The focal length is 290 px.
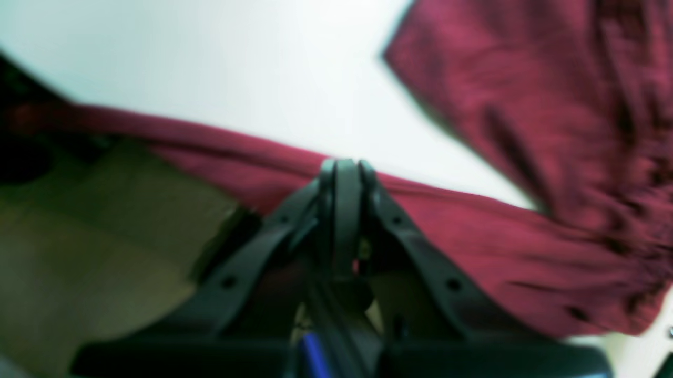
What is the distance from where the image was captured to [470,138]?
0.580 ft

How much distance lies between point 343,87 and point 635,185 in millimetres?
275

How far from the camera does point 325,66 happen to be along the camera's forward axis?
135 millimetres

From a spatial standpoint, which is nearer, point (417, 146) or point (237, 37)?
point (237, 37)

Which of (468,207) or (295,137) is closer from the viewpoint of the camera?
(295,137)

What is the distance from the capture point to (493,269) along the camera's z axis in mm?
219

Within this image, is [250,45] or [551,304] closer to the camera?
[250,45]

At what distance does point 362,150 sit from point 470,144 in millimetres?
74

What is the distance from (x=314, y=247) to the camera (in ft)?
0.309

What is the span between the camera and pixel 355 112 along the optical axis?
0.147 metres

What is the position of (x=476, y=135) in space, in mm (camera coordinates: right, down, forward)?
(84, -35, 178)

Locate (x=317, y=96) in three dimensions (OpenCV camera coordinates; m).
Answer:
(-0.012, -0.046, 0.138)

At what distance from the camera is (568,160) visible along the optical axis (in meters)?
0.211

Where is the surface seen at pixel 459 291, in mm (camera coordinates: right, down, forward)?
(26, 22, 62)

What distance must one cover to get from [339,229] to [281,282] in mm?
29

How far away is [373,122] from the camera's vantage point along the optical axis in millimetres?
152

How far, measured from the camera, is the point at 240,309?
2.24 inches

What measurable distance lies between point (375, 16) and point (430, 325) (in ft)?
0.446

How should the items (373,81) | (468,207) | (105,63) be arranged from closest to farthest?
(105,63)
(373,81)
(468,207)

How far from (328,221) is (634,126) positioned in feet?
0.896

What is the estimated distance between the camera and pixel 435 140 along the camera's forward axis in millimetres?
169

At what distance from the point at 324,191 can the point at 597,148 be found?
0.243 metres

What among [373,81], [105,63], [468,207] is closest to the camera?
[105,63]
